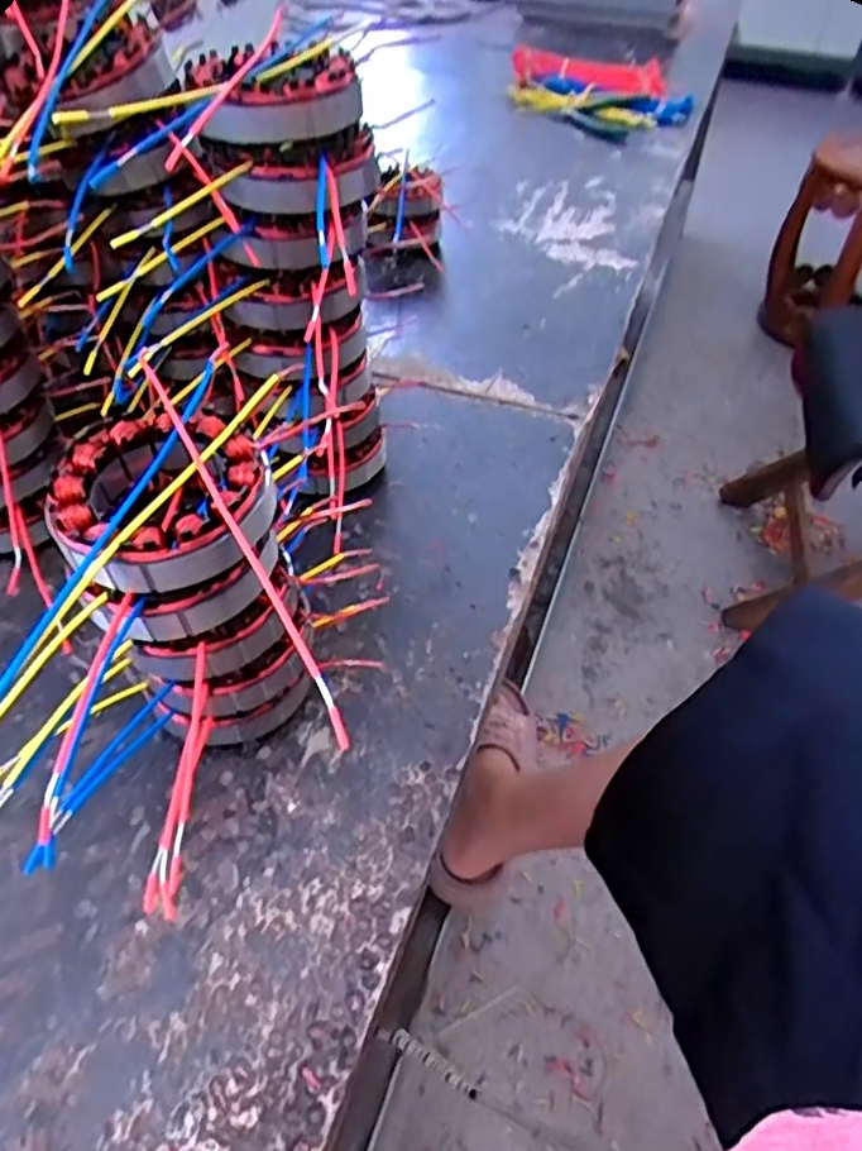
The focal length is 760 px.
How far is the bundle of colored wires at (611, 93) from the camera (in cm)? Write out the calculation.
Opposite edges: (509, 87), (693, 104)
Real size ≈ 29.8 cm
Size in pixels = √((693 − 509)² + (104 − 87)²) = 185 px
Depth = focal length × real size ÷ size in pixels = 760 × 29.8 ÷ 185 = 122.4 cm
